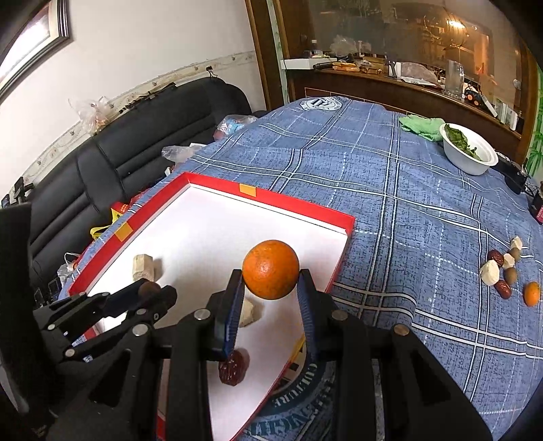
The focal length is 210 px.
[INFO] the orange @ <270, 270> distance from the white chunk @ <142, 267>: 5.9 inches.
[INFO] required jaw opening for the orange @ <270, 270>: 1.2 inches.
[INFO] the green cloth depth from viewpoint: 13.7 inches.
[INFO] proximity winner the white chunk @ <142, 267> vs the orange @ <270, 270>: The orange.
